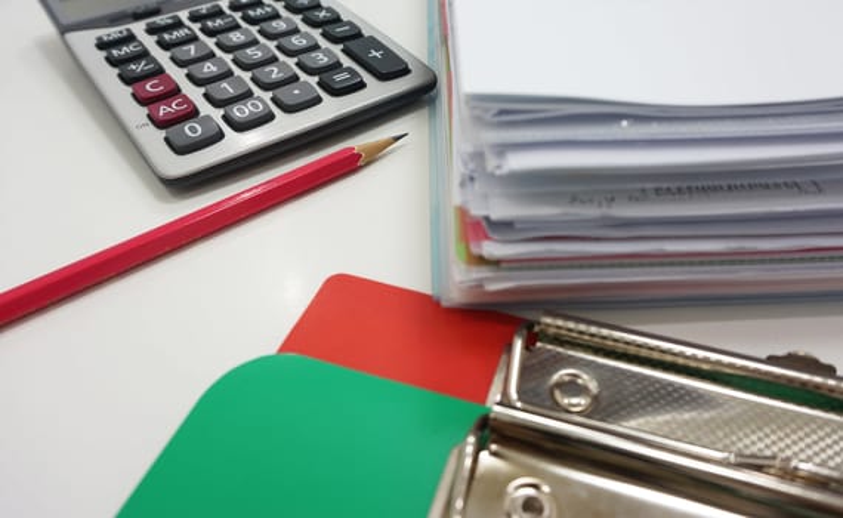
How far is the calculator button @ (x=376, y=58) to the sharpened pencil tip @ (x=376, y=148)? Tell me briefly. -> From the calculator button @ (x=376, y=58) to the sharpened pencil tip @ (x=376, y=148) it is 38mm.
